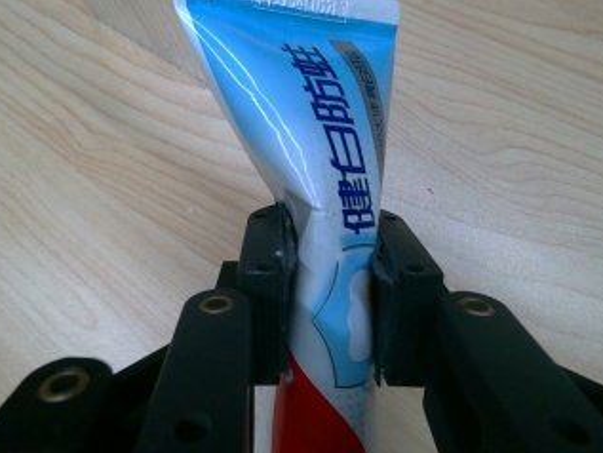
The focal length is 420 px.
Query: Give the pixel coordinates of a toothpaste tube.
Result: [318, 141]
